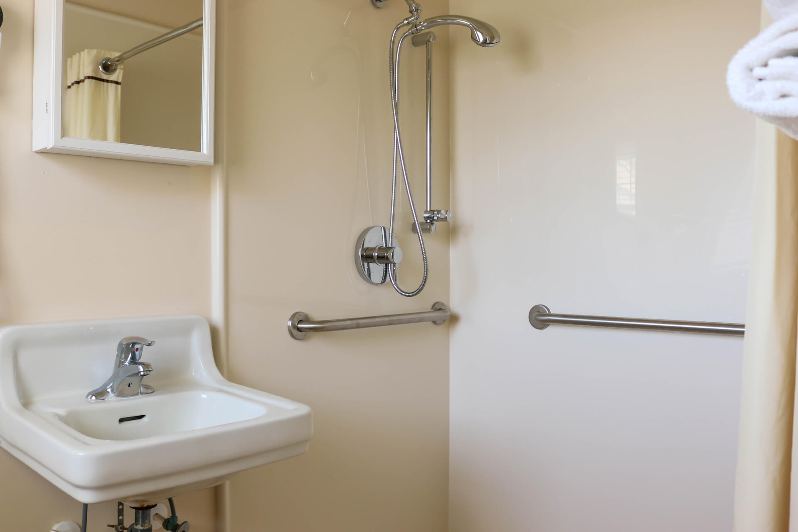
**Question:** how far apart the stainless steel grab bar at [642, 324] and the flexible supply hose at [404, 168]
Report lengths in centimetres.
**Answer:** I'd say 83.1 cm.

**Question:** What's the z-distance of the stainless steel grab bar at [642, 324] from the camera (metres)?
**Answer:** I'd estimate 2.311 m.

